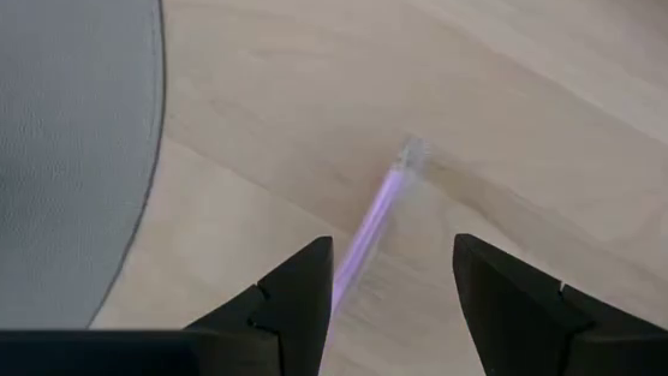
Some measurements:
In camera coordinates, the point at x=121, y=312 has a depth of 0.17 metres.
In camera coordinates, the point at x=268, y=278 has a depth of 0.08 metres.
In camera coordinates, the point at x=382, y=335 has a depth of 0.16 metres.
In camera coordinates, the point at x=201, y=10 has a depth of 0.16 metres.
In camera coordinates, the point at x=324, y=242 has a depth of 0.10 metres.
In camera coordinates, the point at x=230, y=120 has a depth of 0.16 metres.
